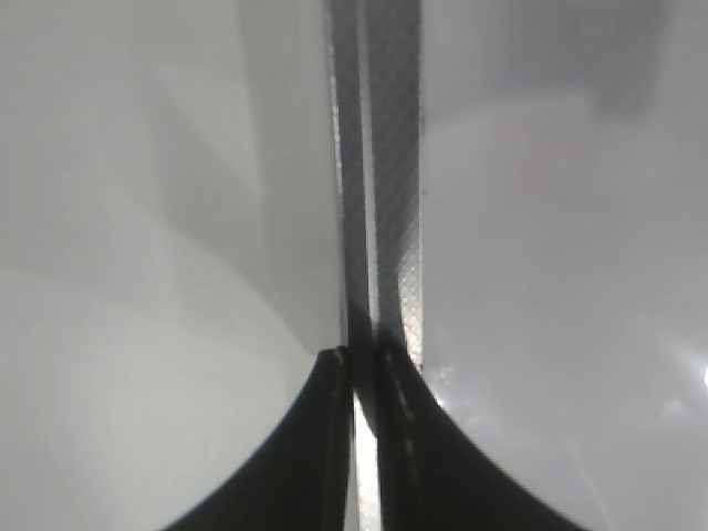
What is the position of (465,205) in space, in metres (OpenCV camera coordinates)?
(0.022, -0.009, 0.110)

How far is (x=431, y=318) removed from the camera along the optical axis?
12.0cm

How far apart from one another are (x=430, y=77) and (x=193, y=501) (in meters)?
0.12

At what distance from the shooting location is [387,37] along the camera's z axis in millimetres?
97

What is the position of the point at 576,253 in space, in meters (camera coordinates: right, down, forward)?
(0.047, 0.001, 0.115)

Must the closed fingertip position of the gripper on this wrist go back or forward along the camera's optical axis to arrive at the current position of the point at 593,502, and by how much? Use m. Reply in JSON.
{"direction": "forward", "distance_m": 0.024}

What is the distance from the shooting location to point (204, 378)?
0.409 ft

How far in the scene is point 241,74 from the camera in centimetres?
10.0

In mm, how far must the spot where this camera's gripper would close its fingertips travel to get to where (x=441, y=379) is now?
19

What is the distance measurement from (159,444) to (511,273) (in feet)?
0.30

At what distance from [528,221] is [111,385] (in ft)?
0.32

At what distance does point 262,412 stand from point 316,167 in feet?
0.20

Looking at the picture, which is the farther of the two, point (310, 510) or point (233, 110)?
point (233, 110)

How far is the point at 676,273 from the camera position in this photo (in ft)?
0.39

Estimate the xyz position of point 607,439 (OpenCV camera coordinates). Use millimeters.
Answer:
(63, 48, 136)

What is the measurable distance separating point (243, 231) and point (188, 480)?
0.224 feet

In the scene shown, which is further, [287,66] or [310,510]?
[287,66]

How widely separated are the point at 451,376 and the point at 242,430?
0.169 ft

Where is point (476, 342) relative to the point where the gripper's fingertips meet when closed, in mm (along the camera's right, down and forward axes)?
(25, -14, 3)

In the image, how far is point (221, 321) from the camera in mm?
119

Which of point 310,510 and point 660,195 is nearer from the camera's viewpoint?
point 310,510

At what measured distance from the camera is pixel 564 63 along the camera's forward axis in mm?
100

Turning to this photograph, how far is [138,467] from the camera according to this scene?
13.4 cm

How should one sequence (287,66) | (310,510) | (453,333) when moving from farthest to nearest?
(453,333) → (287,66) → (310,510)

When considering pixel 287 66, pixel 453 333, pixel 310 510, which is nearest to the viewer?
pixel 310 510

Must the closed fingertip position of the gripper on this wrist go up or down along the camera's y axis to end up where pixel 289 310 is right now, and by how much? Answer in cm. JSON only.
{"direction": "up", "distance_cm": 2.2}

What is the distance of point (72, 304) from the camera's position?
116 millimetres
